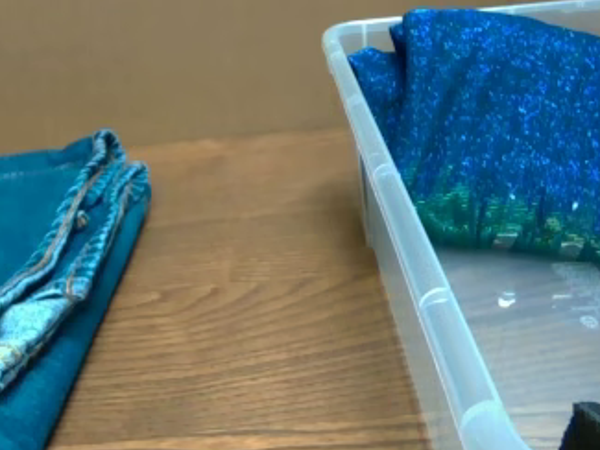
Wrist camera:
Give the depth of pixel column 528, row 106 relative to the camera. About 38.7 cm
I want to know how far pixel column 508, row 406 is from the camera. About 30.0 cm
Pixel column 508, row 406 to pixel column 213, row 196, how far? About 30.2 cm
